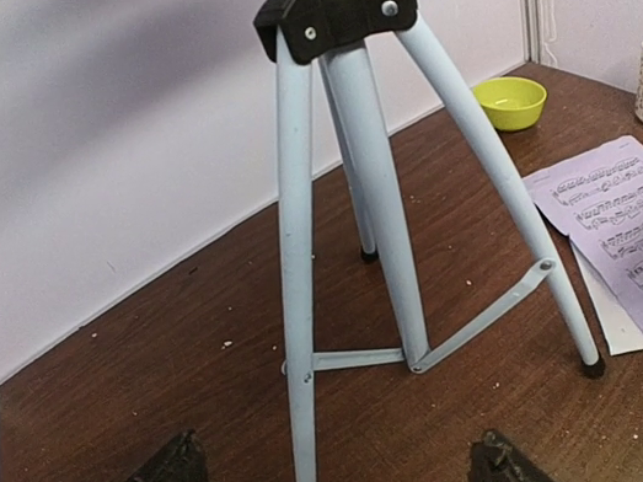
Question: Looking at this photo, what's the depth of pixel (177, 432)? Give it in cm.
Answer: 35.3cm.

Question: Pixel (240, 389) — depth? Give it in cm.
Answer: 37.2cm.

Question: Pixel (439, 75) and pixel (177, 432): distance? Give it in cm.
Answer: 36.9cm.

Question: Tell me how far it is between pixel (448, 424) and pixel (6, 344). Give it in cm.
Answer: 59.8cm.

